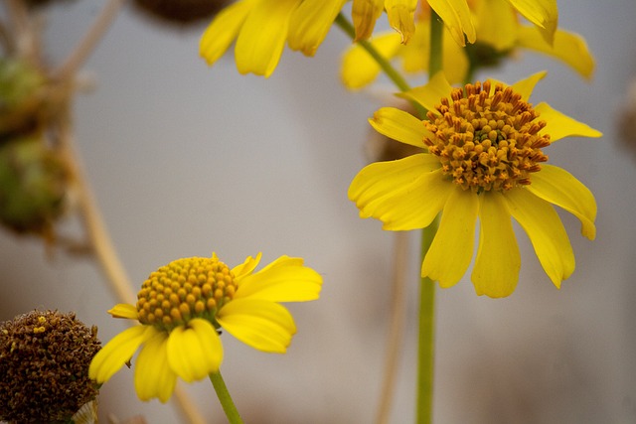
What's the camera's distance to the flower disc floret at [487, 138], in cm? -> 12.9
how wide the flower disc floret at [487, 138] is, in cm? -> 1.4
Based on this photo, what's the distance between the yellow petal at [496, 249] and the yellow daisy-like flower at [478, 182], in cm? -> 0.8
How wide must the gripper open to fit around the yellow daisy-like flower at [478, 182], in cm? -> 2.7
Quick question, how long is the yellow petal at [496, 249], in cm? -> 1.1
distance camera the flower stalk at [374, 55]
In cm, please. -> 13.9
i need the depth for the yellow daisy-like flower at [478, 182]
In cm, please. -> 12.6
